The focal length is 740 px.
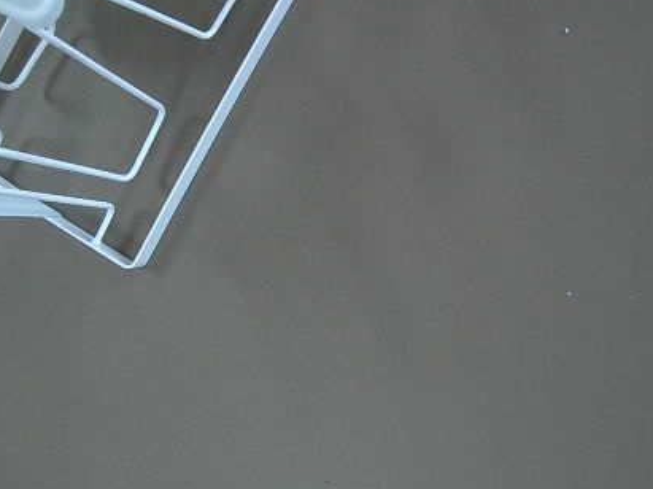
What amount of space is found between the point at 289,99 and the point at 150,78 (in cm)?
8.0

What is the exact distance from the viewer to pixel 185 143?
41.4 centimetres

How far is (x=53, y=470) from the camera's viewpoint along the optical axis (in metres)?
0.437

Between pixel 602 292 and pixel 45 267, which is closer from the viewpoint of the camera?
pixel 602 292

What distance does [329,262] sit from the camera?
0.399m

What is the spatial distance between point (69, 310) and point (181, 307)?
0.223 feet

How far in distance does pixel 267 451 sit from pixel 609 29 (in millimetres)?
286

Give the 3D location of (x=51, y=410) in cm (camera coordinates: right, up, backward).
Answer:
(-15.9, -9.6, -43.6)

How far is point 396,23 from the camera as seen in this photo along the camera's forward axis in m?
0.387

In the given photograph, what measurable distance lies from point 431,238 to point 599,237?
86 mm

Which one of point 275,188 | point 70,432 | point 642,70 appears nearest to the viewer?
point 642,70

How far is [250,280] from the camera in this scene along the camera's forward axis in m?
0.408

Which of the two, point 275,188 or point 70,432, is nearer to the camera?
point 275,188

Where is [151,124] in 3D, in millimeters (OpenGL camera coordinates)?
(-96, 66, -417)

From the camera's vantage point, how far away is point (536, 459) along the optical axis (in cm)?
37.8

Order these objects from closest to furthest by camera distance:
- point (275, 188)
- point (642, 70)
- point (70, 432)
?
point (642, 70)
point (275, 188)
point (70, 432)

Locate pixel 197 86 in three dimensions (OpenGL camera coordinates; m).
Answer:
(-0.070, 0.086, -0.411)

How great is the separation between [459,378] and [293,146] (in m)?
0.153

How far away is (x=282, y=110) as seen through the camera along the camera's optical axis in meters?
0.402

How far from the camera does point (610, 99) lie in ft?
1.199

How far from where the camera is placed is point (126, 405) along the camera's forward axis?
42.6 centimetres

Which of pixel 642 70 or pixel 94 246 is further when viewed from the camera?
pixel 94 246

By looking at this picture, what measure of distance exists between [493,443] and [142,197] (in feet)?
0.768
